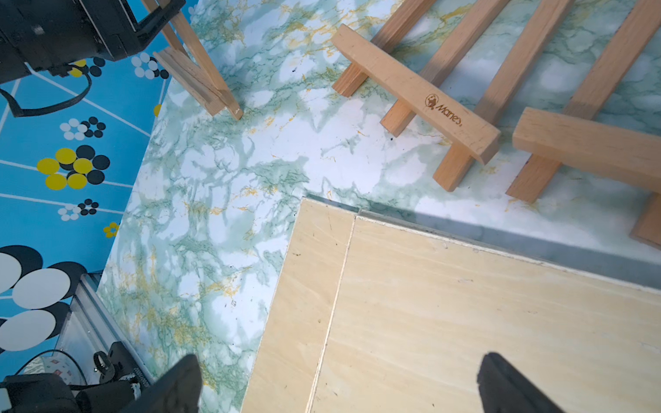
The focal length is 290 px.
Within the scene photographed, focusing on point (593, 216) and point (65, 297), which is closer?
point (593, 216)

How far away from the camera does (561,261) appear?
0.208m

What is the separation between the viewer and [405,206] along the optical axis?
0.889 ft

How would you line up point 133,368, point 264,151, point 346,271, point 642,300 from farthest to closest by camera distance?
point 133,368 > point 264,151 > point 346,271 > point 642,300

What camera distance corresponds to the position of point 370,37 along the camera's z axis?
0.327 m

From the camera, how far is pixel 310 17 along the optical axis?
38.0 cm

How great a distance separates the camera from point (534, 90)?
237mm

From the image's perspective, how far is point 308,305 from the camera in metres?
0.295

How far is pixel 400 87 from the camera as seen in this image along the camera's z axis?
0.244 metres

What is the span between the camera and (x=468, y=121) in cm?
21.1

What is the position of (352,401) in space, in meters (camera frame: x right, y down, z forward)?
(0.020, 0.156, 0.251)

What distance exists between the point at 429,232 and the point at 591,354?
0.119 metres

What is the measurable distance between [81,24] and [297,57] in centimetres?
21.8

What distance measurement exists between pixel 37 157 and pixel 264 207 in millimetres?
460

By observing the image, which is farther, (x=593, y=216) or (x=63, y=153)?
(x=63, y=153)

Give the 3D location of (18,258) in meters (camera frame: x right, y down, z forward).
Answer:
(-0.557, 0.086, 0.528)

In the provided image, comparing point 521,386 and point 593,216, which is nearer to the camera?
point 521,386

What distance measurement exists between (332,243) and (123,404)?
35.3 centimetres

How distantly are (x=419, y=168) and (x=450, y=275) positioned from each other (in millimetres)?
94

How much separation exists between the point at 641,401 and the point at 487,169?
0.160m

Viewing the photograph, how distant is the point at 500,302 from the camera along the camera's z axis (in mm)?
206

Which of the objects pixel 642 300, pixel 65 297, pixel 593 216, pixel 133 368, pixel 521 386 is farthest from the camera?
pixel 65 297

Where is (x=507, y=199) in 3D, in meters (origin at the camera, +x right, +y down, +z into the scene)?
(0.141, -0.005, 0.231)
